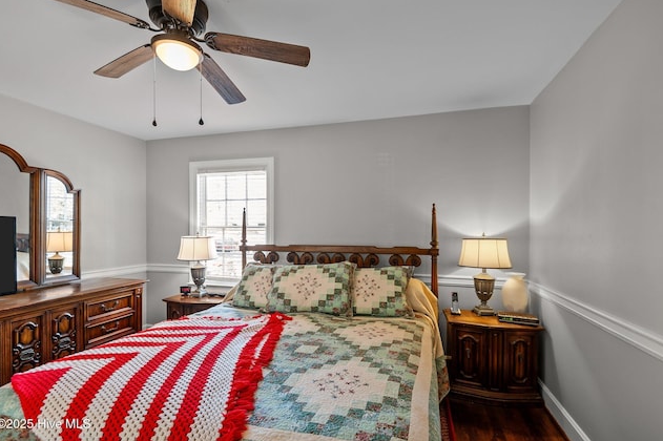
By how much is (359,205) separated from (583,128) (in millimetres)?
1864

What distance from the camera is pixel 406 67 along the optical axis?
2.22 meters

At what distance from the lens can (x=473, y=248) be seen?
268 centimetres

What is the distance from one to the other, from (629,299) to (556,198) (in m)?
1.00

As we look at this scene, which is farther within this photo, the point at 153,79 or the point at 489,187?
the point at 489,187

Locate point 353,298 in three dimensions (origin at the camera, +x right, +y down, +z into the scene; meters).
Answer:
(0.18, 0.63, 2.58)

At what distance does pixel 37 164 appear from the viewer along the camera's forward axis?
2921mm

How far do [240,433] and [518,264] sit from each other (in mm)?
2690

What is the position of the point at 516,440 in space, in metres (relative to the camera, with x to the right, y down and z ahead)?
(1.23, 1.47, 2.15)

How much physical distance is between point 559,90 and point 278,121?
94.9 inches

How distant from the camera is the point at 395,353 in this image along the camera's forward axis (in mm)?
1726

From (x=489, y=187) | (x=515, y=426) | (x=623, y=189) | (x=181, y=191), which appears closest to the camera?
(x=623, y=189)

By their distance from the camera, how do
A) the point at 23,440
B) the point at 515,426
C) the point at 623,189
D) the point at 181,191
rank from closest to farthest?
1. the point at 23,440
2. the point at 623,189
3. the point at 515,426
4. the point at 181,191

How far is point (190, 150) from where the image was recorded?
390 centimetres

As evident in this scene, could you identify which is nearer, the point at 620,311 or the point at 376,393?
the point at 376,393

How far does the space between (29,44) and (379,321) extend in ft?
9.28

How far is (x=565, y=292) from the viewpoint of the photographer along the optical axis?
2.19m

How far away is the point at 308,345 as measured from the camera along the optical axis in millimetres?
1820

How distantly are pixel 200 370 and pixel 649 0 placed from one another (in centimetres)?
257

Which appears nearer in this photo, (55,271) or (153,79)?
(153,79)

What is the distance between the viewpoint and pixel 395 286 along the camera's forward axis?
2573 mm

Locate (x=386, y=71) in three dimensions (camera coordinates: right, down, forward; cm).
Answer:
(39, -106, 228)

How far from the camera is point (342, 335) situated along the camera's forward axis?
2.01m
